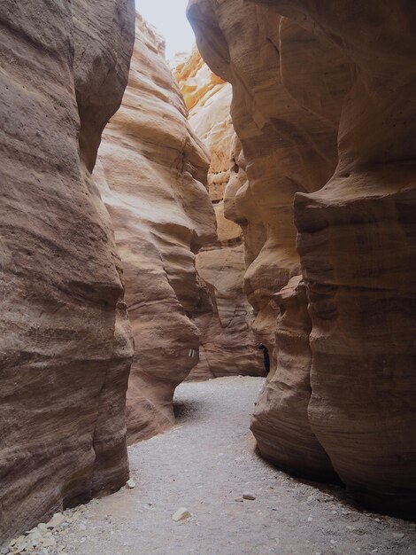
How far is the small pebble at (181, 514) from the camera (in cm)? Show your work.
Endpoints: (172, 519), (190, 512)
Physical span: about 18.6 cm
Span in pixels = sqrt((190 - 172)^2 + (519 - 512)^2) = 19 px
Focal length: about 480 px
Depth = focal length * physical span / span in pixels = 480 * 18.6 / 19 = 469.9 cm
